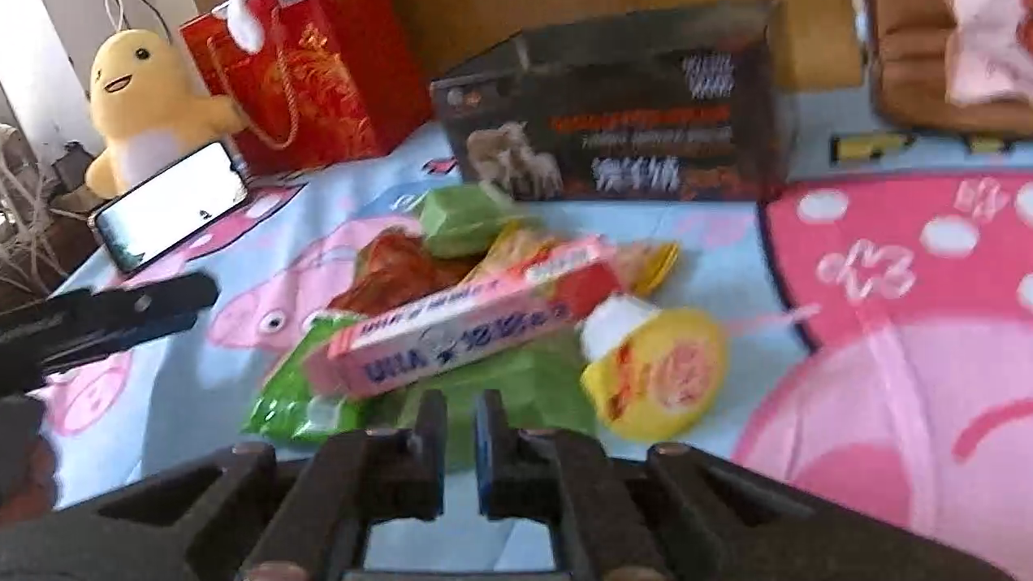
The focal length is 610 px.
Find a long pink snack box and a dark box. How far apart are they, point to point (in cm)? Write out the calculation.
Long pink snack box: at (454, 327), depth: about 20.5 cm
Dark box: at (643, 104), depth: about 26.9 cm
Difference across the image: about 13.0 cm
Depth difference = 26.9 - 20.5 = 6.4 cm
Distance = sqrt(difference across the image^2 + depth difference^2) = sqrt(13.0^2 + 6.4^2) = 14.5 cm
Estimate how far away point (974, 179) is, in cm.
20.3
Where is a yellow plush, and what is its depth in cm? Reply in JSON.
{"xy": [147, 111], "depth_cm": 51.5}
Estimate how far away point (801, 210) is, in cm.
24.1
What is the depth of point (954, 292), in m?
0.16
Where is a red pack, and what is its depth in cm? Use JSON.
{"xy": [332, 89], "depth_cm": 51.9}
